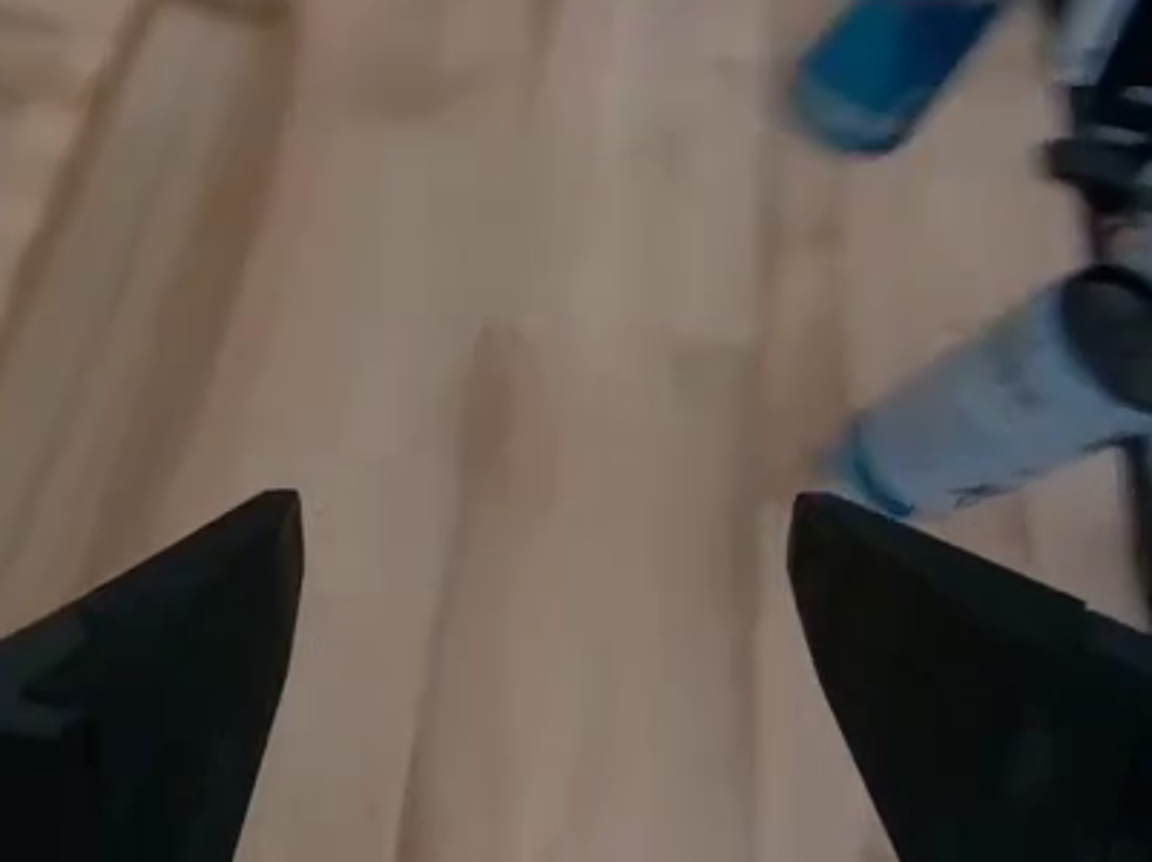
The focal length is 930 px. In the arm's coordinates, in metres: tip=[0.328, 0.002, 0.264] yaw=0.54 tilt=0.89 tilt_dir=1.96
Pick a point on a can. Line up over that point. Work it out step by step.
Can: at (1078, 372)
Spot straight below the gripper: (378, 797)
Error right in the picture ≈ 0.201 m
Error up in the picture ≈ 0.110 m
Picture right, in the arm's axes = (cos(yaw), sin(yaw)) = (cos(0.54), sin(0.54)) = (0.858, 0.514)
Picture up, in the arm's axes = (-sin(yaw), cos(yaw)) = (-0.514, 0.858)
Move = error right × picture right + error up × picture up = 0.201 × (0.858, 0.514) + 0.110 × (-0.514, 0.858) = (0.116, 0.198) m
New position = tip + move = (0.328, 0.002) + (0.116, 0.198) = (0.444, 0.200) m
Distance to move = √(0.116² + 0.198²) = 0.229 m
Lined up before the move (within 0.02 m)? 0.229 ≥ 0.02, so no
